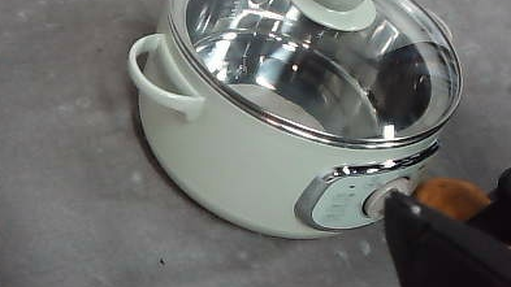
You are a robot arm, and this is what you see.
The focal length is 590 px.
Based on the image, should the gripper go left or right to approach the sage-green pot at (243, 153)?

right

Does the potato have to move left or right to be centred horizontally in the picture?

left

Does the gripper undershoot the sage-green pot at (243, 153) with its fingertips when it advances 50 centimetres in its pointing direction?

No

